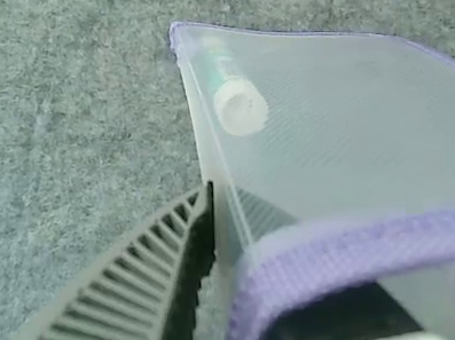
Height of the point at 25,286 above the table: 0 mm
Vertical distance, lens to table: 264 mm
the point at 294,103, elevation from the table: 55 mm
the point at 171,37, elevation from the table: 0 mm
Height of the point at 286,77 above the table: 41 mm
